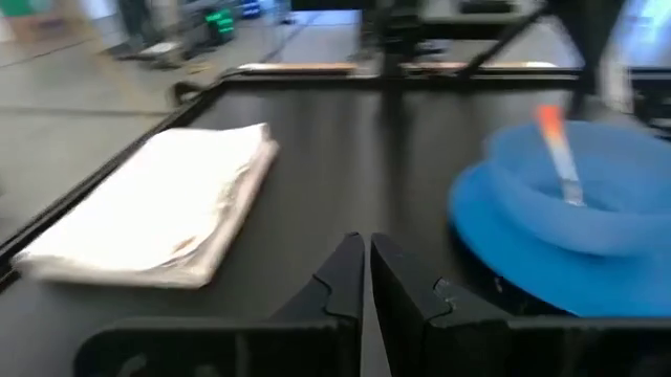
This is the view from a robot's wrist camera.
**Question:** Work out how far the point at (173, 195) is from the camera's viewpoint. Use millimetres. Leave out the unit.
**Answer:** 364

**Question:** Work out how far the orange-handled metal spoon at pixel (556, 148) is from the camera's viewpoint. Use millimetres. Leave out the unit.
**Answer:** 360

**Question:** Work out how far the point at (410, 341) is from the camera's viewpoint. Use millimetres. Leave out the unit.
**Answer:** 69

